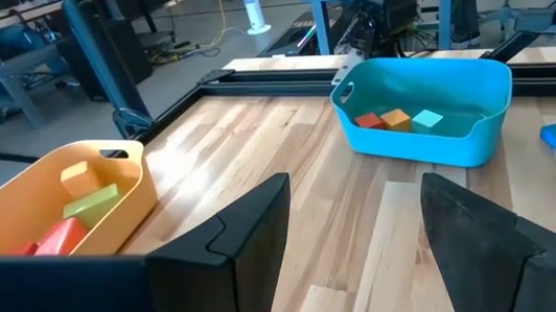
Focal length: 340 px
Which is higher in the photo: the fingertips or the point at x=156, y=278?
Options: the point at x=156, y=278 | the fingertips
the fingertips
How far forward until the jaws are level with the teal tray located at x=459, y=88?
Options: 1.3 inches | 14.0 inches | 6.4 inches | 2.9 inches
14.0 inches
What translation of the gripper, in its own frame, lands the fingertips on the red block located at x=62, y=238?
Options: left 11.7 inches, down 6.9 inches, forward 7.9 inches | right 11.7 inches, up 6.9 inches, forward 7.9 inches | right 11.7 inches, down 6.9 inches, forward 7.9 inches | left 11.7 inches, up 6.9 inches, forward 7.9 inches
left 11.7 inches, down 6.9 inches, forward 7.9 inches
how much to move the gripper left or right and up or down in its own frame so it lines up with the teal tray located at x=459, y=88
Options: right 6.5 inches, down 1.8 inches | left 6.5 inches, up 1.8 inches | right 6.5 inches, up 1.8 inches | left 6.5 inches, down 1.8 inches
right 6.5 inches, down 1.8 inches
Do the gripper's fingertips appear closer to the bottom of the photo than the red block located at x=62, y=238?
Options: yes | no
no
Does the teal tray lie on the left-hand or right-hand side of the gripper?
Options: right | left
right
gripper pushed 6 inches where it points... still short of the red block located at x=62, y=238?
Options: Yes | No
Yes
